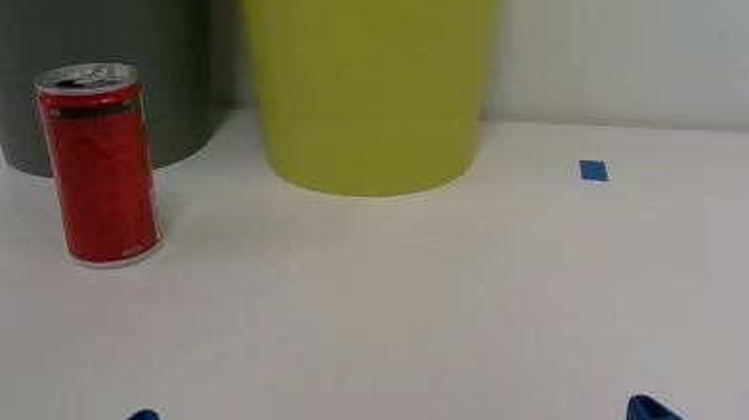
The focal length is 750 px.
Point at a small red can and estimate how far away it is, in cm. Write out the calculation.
Position in the image: (96, 136)
Endpoints: (84, 66), (113, 264)
Apparent size = √((113 - 84)² + (264 - 66)²) = 200 px
Real size ≈ 11.1 cm
Depth = focal length · real size / apparent size = 750 · 11.1 / 200 = 41.6 cm
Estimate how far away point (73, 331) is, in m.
0.370
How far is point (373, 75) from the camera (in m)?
0.474
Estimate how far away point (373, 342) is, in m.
0.366
